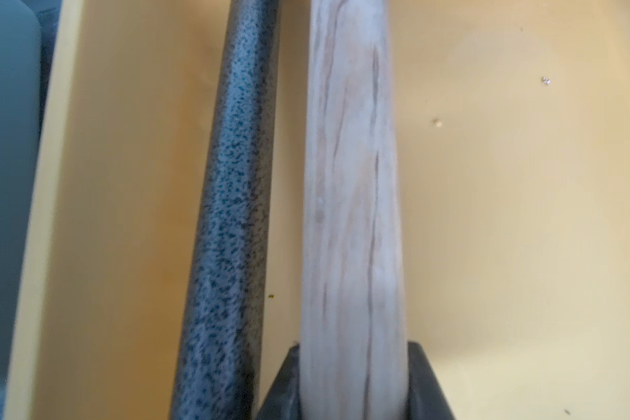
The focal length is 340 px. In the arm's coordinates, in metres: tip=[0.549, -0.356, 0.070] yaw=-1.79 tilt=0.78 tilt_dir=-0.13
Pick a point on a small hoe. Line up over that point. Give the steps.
Small hoe: at (350, 148)
Where the gripper would land: (352, 372)
Offset right in the image: about 0.002 m
Offset up in the image: about 0.050 m
Image right, in the arm's axes = (cos(yaw), sin(yaw)) = (cos(-1.79), sin(-1.79)) = (-0.217, -0.976)
Image up, in the arm's axes = (-sin(yaw), cos(yaw)) = (0.976, -0.217)
Move = offset right * image right + offset up * image up = 0.002 * (-0.217, -0.976) + 0.050 * (0.976, -0.217) = (0.048, -0.013) m
Target = tip + move = (0.549, -0.356) + (0.048, -0.013) = (0.597, -0.369) m
Distance to move = sqrt(0.048^2 + (-0.013)^2) = 0.050 m
Lined up already (within 0.02 m)? 0.050 >= 0.02, so no
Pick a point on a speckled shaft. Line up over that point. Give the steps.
Speckled shaft: at (232, 178)
Where the gripper would land: (352, 372)
Offset right in the image: about -0.033 m
Offset up in the image: about 0.049 m
Image right, in the arm's axes = (cos(yaw), sin(yaw)) = (cos(-1.79), sin(-1.79)) = (-0.217, -0.976)
Image up, in the arm's axes = (-sin(yaw), cos(yaw)) = (0.976, -0.217)
Move = offset right * image right + offset up * image up = -0.033 * (-0.217, -0.976) + 0.049 * (0.976, -0.217) = (0.055, 0.022) m
Target = tip + move = (0.549, -0.356) + (0.055, 0.022) = (0.604, -0.334) m
Distance to move = sqrt(0.055^2 + 0.022^2) = 0.059 m
Lined up already (within 0.02 m)? 0.059 >= 0.02, so no
